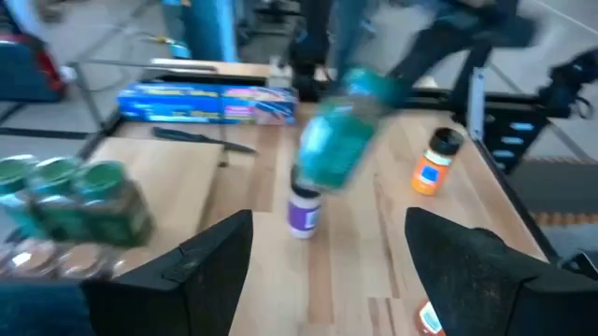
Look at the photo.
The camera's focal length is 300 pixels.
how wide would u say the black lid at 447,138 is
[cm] About 4.0 cm.
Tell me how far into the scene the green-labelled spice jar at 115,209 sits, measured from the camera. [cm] I'd say 30.8 cm.
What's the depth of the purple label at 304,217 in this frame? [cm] Around 40.8 cm.
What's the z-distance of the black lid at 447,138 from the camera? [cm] It's about 45.6 cm away.
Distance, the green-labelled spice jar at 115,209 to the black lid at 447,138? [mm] About 446 mm, straight-line.
